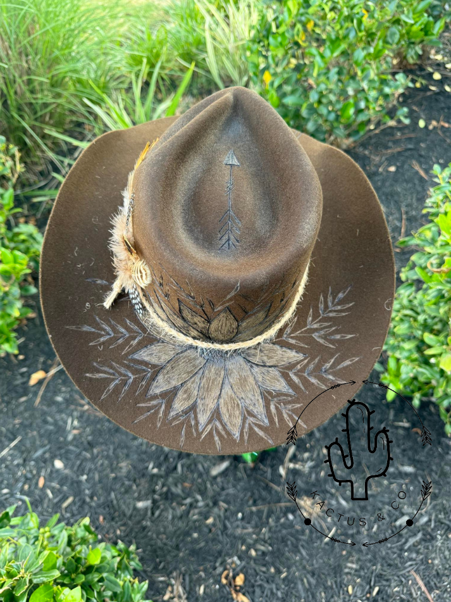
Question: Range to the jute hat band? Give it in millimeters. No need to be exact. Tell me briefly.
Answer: About 468 mm from the camera.

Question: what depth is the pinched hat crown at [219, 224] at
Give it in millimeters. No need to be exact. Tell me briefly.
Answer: 444 mm from the camera.

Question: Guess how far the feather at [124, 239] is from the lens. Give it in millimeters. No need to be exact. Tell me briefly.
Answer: 470 mm.

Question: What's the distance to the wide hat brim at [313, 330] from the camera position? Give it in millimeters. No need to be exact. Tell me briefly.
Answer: Close to 538 mm.

